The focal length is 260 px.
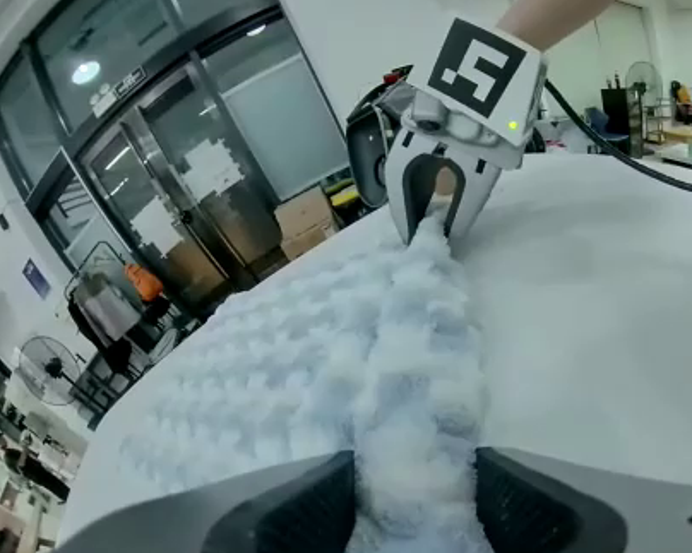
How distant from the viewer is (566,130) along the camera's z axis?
6.806ft

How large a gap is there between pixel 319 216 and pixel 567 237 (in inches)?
89.39

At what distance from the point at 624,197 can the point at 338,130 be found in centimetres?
298.7

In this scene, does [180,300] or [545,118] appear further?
[180,300]

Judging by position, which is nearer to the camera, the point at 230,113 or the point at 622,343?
the point at 622,343

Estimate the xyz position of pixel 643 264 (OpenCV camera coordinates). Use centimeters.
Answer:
(22.4, -2.2, 12.0)

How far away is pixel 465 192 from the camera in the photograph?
21.2cm

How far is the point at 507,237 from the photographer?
0.240m

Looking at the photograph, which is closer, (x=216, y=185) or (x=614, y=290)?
(x=614, y=290)

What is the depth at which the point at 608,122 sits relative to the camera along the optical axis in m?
2.239

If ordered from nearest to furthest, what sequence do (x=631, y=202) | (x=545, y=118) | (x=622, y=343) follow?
1. (x=622, y=343)
2. (x=631, y=202)
3. (x=545, y=118)

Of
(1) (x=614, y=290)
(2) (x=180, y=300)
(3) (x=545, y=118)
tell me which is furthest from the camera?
(2) (x=180, y=300)

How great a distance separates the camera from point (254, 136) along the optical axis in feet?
8.723

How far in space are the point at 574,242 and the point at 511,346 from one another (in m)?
0.139

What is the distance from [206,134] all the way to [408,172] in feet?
10.177

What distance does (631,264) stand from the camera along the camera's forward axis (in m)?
0.128

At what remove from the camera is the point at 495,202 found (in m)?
0.315

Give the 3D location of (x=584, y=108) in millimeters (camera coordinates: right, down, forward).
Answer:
(2949, -2481, 2319)

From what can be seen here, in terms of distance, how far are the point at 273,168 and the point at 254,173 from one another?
203 mm

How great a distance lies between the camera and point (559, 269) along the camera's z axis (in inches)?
6.57

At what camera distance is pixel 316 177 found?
292.2 cm

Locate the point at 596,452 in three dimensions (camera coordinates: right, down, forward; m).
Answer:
(0.115, 0.081, 0.066)

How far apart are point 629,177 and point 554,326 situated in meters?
0.317
